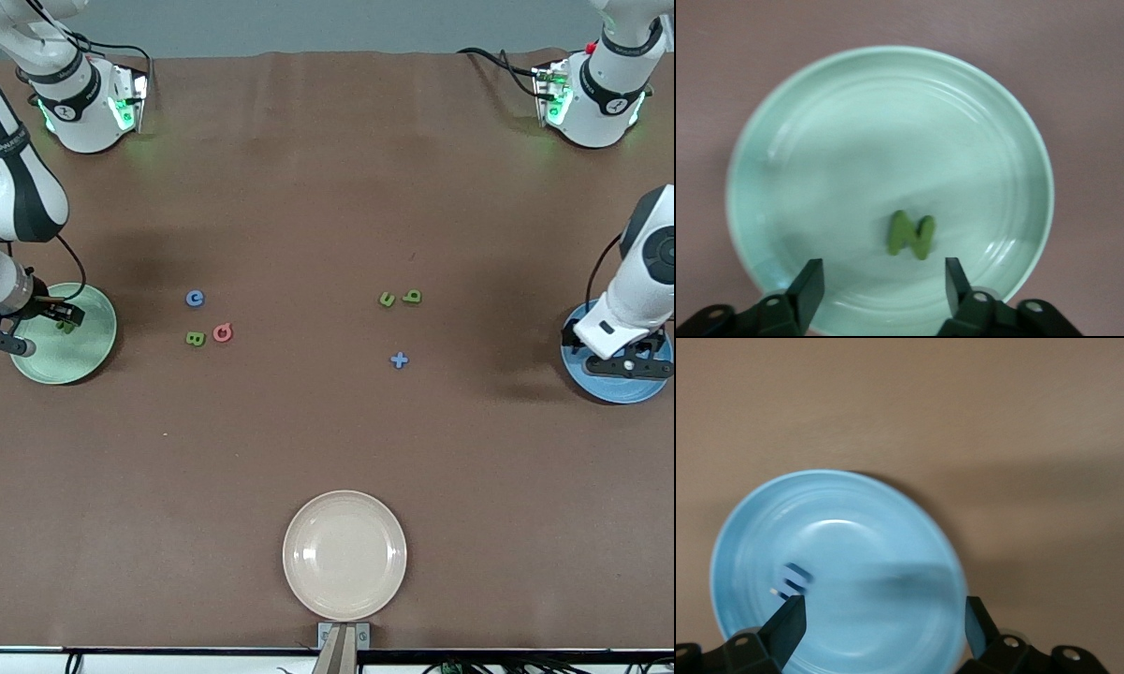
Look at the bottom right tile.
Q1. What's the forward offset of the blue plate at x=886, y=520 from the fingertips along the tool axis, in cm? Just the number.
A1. 4.3

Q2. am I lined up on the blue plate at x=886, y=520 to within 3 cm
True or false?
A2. False.

